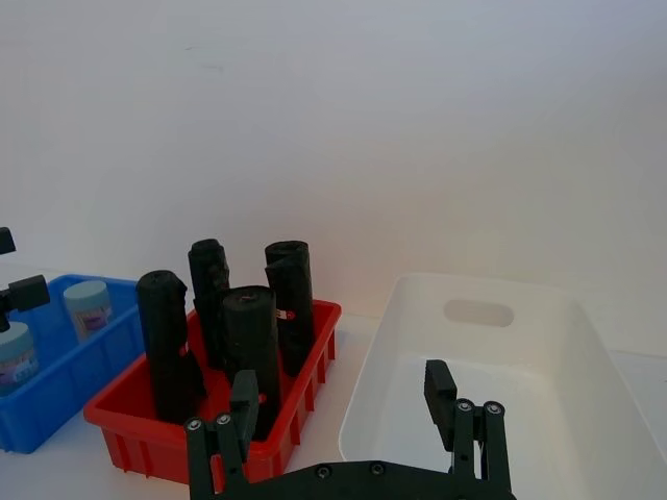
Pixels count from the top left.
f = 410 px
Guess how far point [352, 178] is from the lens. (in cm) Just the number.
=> 55.1
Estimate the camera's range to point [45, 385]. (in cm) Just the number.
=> 39.3
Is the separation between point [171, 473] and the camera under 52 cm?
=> yep
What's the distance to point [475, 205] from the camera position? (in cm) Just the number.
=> 51.8
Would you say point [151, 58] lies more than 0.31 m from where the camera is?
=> yep
